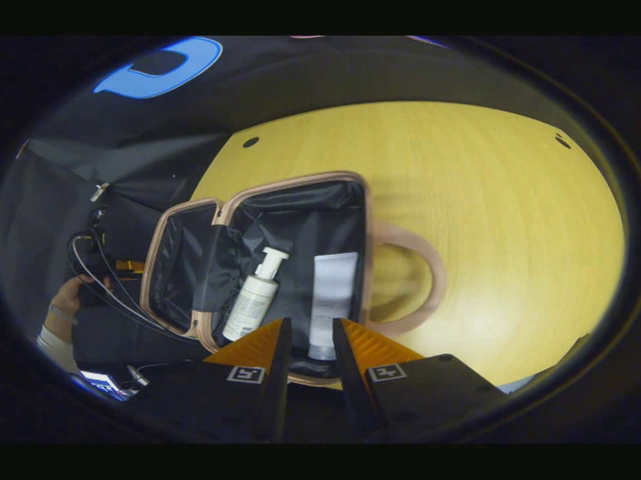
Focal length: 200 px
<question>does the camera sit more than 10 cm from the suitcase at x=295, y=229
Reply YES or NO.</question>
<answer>YES</answer>
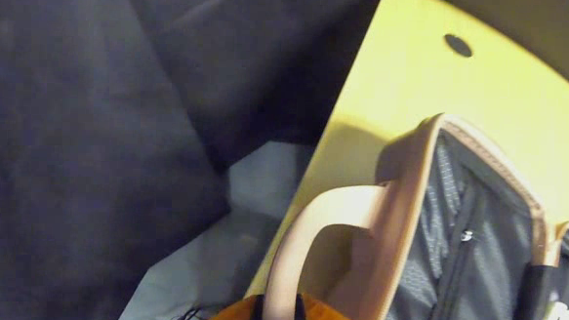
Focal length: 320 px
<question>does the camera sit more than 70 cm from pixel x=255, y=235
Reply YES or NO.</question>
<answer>YES</answer>
